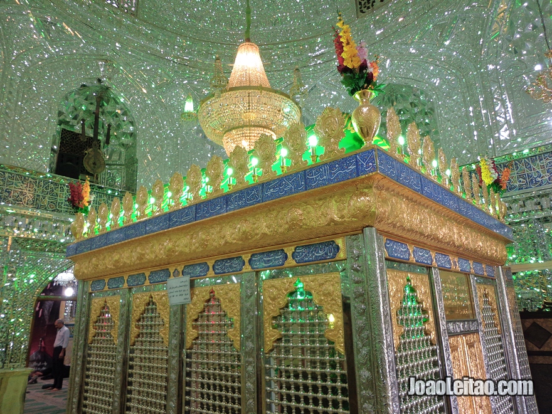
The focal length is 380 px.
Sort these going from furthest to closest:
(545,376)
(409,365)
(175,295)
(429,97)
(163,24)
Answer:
1. (163,24)
2. (429,97)
3. (545,376)
4. (175,295)
5. (409,365)

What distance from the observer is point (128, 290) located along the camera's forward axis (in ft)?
9.56

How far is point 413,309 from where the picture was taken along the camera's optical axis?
1.91m

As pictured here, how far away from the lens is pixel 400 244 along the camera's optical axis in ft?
6.16

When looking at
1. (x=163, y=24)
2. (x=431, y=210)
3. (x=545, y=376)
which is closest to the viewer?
(x=431, y=210)

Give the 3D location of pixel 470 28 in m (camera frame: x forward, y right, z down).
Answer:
(4.84, 2.45, -2.25)

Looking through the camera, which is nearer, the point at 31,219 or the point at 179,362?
the point at 179,362

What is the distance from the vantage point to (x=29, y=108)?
489 cm

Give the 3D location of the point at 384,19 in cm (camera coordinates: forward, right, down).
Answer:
(579, 163, -282)

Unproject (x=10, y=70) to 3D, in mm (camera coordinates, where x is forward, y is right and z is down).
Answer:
(4750, -3280, -1688)

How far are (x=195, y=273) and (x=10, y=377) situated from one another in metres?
3.24

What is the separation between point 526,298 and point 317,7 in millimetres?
5442

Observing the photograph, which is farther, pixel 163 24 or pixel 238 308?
pixel 163 24

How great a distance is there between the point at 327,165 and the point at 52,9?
209 inches

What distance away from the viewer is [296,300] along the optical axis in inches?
74.9

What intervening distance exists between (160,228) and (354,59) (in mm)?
1625

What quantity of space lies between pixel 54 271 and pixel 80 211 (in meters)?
1.65

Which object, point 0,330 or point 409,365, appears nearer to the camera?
point 409,365

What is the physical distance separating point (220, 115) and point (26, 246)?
336cm

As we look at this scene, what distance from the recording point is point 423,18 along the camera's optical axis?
533cm

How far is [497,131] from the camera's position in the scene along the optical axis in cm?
429

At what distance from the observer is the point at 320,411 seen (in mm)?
1676

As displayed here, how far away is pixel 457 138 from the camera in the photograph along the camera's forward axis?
4562 mm
